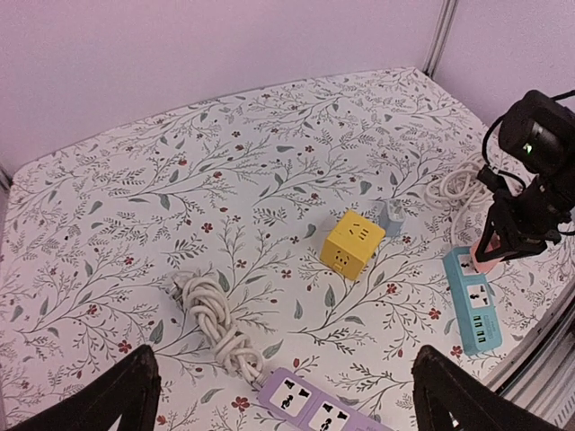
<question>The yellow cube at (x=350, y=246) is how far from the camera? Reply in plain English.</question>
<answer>The yellow cube at (x=350, y=246) is at a depth of 36.6 cm.</answer>
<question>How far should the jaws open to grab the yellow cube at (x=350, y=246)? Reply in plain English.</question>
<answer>To fit around the yellow cube at (x=350, y=246), the fingers should spread 5.9 cm.</answer>
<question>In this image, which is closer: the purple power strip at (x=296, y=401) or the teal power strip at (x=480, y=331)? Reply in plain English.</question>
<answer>Of the purple power strip at (x=296, y=401) and the teal power strip at (x=480, y=331), the one in front from the camera's view is the purple power strip.</answer>
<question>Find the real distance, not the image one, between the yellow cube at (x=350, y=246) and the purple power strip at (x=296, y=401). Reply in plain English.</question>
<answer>The distance separating the yellow cube at (x=350, y=246) and the purple power strip at (x=296, y=401) is roughly 19.2 cm.</answer>
